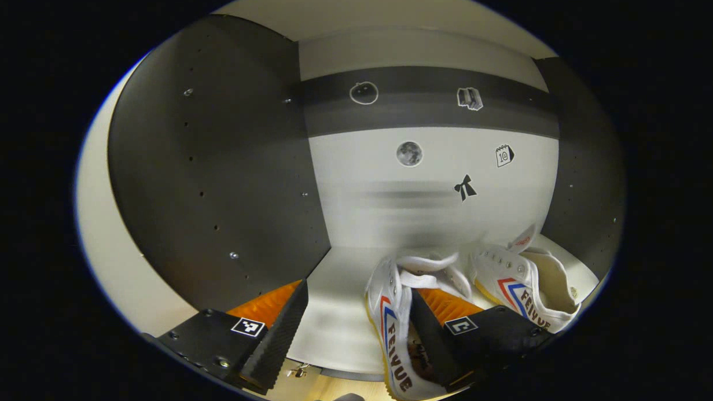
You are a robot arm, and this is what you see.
additional distance the spot at pixel x=308, y=129 beyond the cabinet shelf @ x=337, y=317 (m):
0.092
additional distance the spot at pixel x=415, y=254 beyond the spot at pixel x=293, y=305 (m):
0.203
additional distance the spot at pixel x=443, y=115 beyond the spot at pixel x=209, y=159 (m):
0.109
additional distance the spot at pixel x=434, y=198 beyond the spot at pixel x=219, y=237 (m):
0.159
